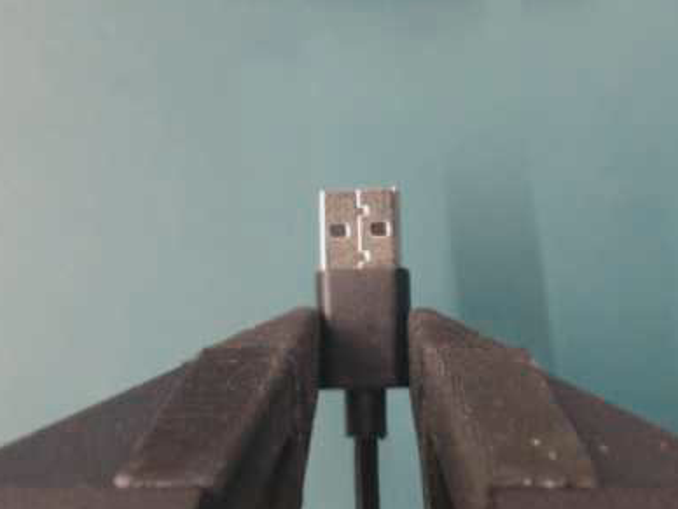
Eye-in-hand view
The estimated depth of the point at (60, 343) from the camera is 197 mm.
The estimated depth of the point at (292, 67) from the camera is 198 mm.
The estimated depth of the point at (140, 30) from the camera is 202 mm.
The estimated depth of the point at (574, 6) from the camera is 190 mm.
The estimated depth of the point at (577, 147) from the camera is 187 mm.
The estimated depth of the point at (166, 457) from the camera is 89 mm.
